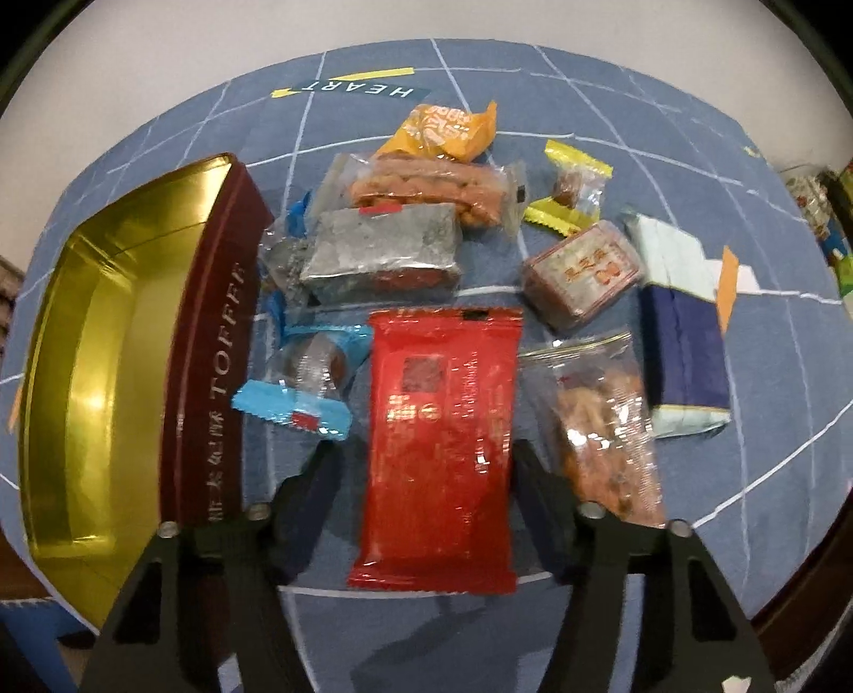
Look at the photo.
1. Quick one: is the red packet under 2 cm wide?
nope
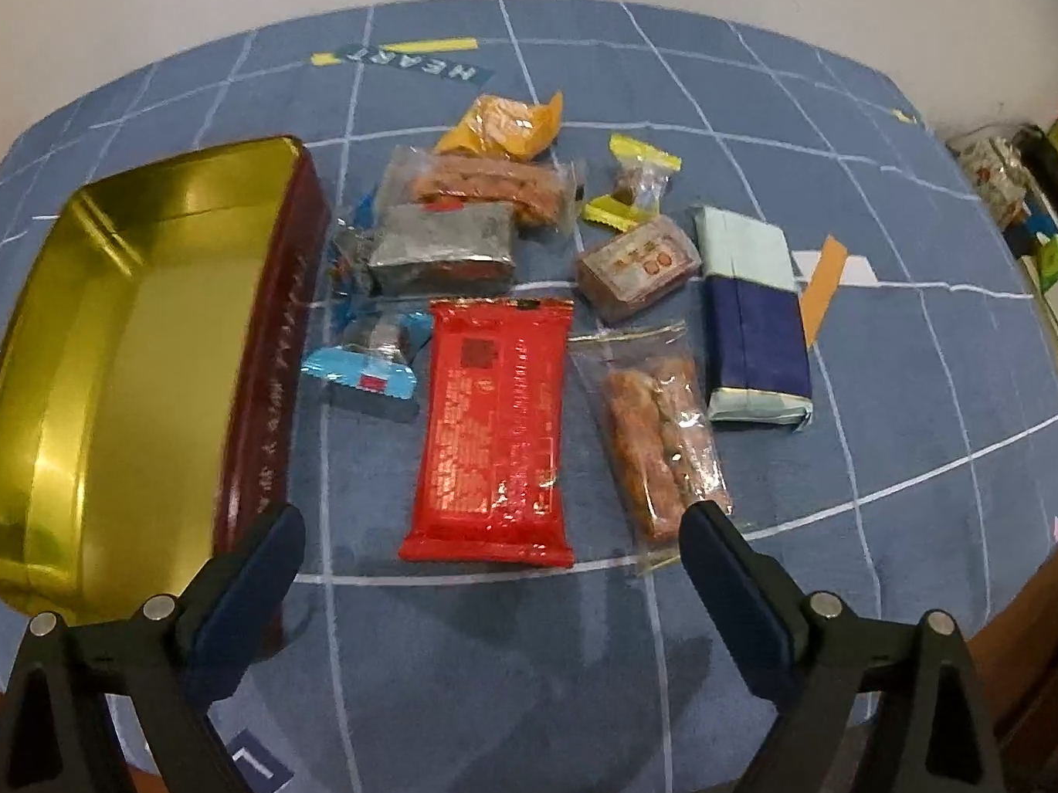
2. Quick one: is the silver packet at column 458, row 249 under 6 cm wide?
yep
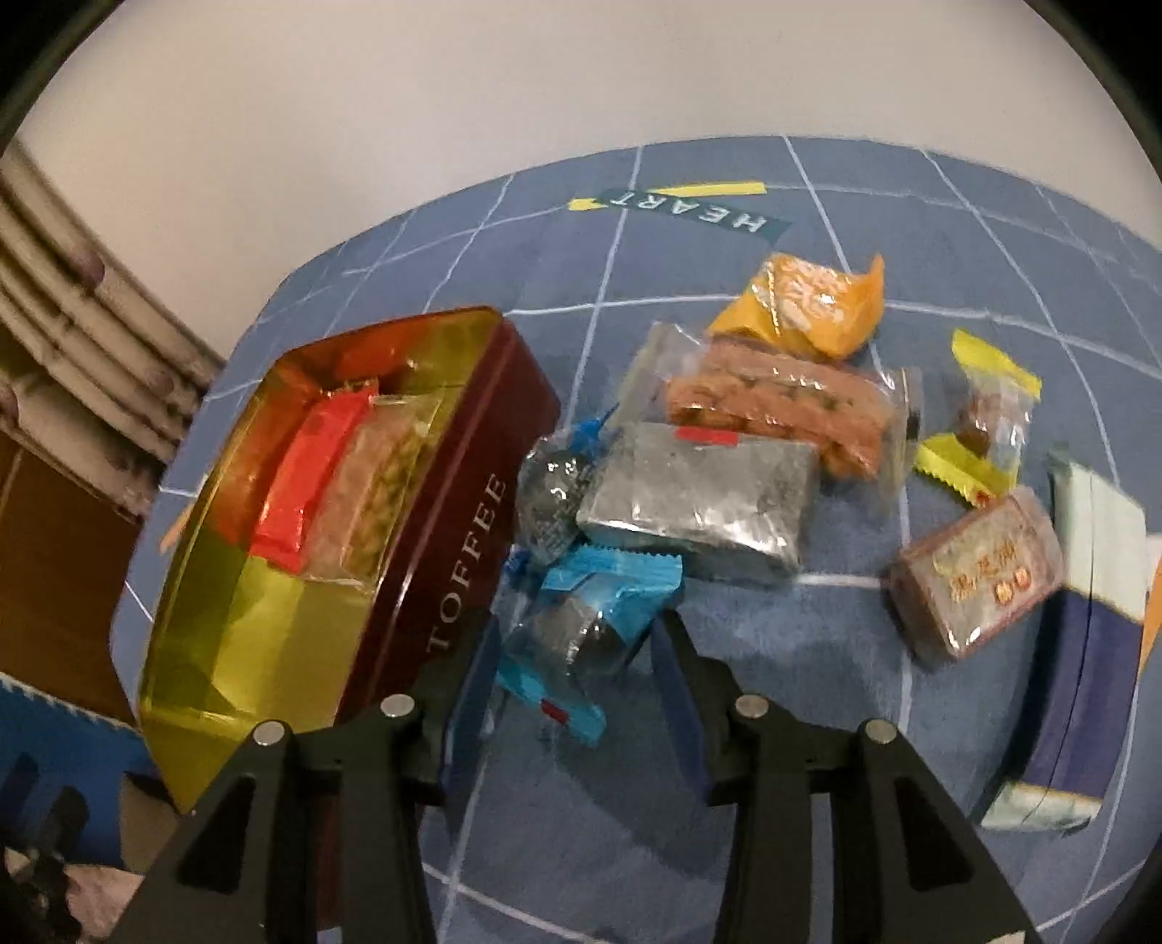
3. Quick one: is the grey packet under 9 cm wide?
yep
